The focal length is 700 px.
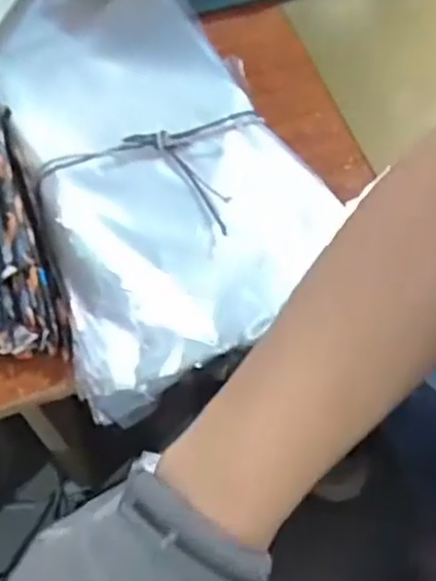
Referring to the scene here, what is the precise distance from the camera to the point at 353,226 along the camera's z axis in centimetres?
29.8

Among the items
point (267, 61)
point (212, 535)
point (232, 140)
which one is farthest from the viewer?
point (267, 61)

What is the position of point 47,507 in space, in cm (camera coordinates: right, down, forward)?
(-22.6, 28.9, 95.5)

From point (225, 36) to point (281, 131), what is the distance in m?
0.115

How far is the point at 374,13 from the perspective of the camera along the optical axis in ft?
2.422

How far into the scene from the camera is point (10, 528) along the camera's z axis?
0.955 metres

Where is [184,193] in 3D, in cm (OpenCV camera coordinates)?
(-2.6, -7.6, 55.0)

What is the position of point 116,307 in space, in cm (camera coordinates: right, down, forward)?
(-7.3, 1.2, 50.9)

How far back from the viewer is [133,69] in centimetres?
60.8

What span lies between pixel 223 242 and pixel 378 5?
36.9cm

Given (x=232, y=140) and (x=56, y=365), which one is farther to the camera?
(x=232, y=140)

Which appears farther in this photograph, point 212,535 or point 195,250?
point 195,250

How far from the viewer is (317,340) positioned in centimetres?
29.4

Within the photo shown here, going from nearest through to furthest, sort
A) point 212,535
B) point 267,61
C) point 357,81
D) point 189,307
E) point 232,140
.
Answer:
point 212,535 → point 189,307 → point 232,140 → point 267,61 → point 357,81

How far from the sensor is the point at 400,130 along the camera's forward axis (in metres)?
0.921

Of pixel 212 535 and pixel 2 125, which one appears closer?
pixel 212 535

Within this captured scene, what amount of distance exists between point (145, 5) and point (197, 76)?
8.1 centimetres

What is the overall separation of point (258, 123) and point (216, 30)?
129 millimetres

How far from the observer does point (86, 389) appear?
491 millimetres

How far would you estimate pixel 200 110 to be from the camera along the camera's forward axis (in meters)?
0.610

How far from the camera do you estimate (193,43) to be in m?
0.606

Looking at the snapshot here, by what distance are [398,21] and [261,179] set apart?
0.332m

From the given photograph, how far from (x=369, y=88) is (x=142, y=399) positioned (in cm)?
55.0
